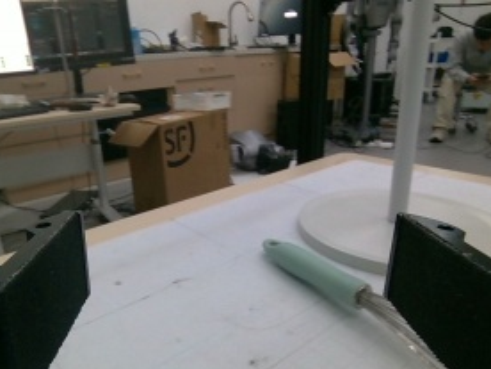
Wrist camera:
Teleop here, how wide is the teal handle at <294, 259> so I can set the jaws? [millimeters] No need to be exact. Answer in a sentence.
Answer: My estimate is 24 mm.
Depth of the teal handle at <294, 259> from the viewer? [millimeters] No need to be exact. Tell me briefly.
Answer: Around 344 mm.
